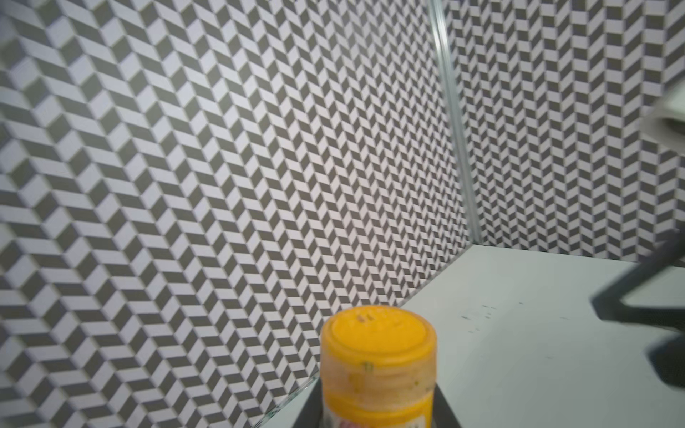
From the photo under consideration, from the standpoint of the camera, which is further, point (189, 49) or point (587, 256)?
point (587, 256)

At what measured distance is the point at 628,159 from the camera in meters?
0.474

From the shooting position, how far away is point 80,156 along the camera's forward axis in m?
0.313

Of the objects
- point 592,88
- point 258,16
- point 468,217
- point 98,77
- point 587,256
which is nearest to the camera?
point 98,77

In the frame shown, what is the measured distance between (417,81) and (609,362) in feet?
2.078

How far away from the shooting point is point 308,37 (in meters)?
0.455

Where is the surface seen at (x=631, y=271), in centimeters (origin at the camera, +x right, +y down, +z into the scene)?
(17.6, 2.5, 15.6)

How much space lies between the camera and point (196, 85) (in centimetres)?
37.1

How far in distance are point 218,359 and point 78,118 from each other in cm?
38.0

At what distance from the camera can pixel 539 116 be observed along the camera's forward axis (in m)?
0.559

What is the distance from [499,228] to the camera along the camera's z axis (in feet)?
2.426

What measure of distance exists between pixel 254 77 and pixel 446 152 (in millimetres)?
517

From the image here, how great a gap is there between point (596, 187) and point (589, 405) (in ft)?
1.440

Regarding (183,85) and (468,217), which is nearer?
(183,85)

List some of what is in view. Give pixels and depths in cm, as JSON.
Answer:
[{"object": "orange lid", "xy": [376, 330], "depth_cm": 6.4}, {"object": "orange paint jar", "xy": [378, 373], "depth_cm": 5.6}]

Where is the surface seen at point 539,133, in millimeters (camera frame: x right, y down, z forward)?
(420, -217, 570)

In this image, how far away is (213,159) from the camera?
389 millimetres

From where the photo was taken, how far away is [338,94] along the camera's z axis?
0.496 m
